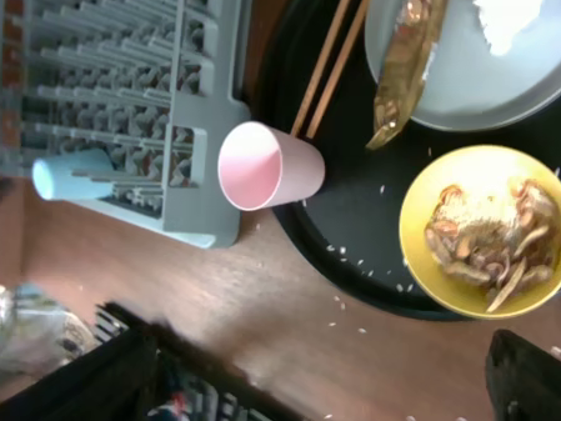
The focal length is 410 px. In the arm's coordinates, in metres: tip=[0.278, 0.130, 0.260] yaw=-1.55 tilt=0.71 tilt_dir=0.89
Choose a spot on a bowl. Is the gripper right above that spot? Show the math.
Bowl: at (479, 168)
Going straight down, the gripper lands at: (502, 251)
Gap right in the image ≈ -0.018 m
Gap up in the image ≈ 0.062 m
Image right, in the arm's axes = (cos(yaw), sin(yaw)) = (cos(-1.55), sin(-1.55)) = (0.021, -1.000)
Image up, in the arm's axes = (-sin(yaw), cos(yaw)) = (1.000, 0.021)
Move = gap right * image right + gap up * image up = -0.018 * (0.021, -1.000) + 0.062 * (1.000, 0.021) = (0.062, 0.019) m
New position = tip + move = (0.278, 0.130) + (0.062, 0.019) = (0.340, 0.149) m
Distance to move = sqrt(0.062^2 + 0.019^2) = 0.065 m
Lined up (within 0.02 m)? 0.065 >= 0.02, so no
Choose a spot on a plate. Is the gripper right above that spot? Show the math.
Plate: at (487, 89)
Going straight down, the gripper lands at: (502, 251)
Gap right in the image ≈ -0.013 m
Gap up in the image ≈ 0.125 m
Image right, in the arm's axes = (cos(yaw), sin(yaw)) = (cos(-1.55), sin(-1.55)) = (0.021, -1.000)
Image up, in the arm's axes = (-sin(yaw), cos(yaw)) = (1.000, 0.021)
Move = gap right * image right + gap up * image up = -0.013 * (0.021, -1.000) + 0.125 * (1.000, 0.021) = (0.125, 0.016) m
New position = tip + move = (0.278, 0.130) + (0.125, 0.016) = (0.403, 0.146) m
Distance to move = sqrt(0.125^2 + 0.016^2) = 0.126 m
Lined up (within 0.02 m)? 0.126 >= 0.02, so no
